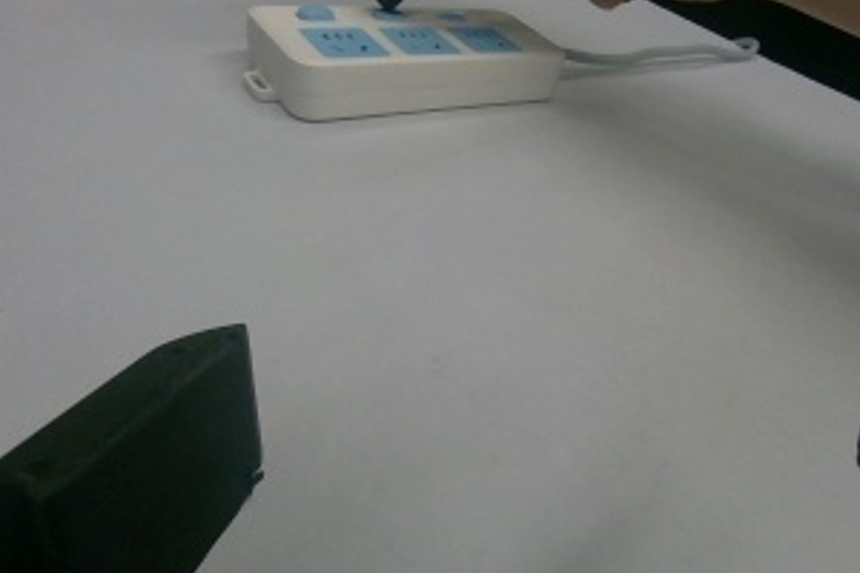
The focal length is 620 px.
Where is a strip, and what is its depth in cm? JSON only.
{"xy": [405, 55], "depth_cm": 30.3}
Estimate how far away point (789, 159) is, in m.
0.397
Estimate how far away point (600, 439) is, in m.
0.197
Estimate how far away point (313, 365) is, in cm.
19.2
